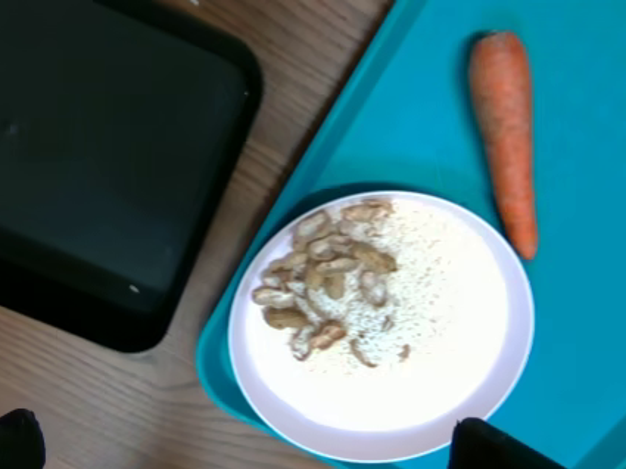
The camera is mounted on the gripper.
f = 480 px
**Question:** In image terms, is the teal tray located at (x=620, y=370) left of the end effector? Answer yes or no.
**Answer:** No.

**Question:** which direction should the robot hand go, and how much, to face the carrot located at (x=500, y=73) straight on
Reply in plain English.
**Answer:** Shift 12.8 cm right and 5.4 cm up.

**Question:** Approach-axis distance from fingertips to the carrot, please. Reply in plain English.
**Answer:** 18.7 cm.

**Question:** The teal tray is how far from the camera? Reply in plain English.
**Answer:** Roughly 31.8 cm.

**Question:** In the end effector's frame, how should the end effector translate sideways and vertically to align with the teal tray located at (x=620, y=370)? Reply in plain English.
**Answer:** You'd move 25.2 cm right and 13.1 cm down.

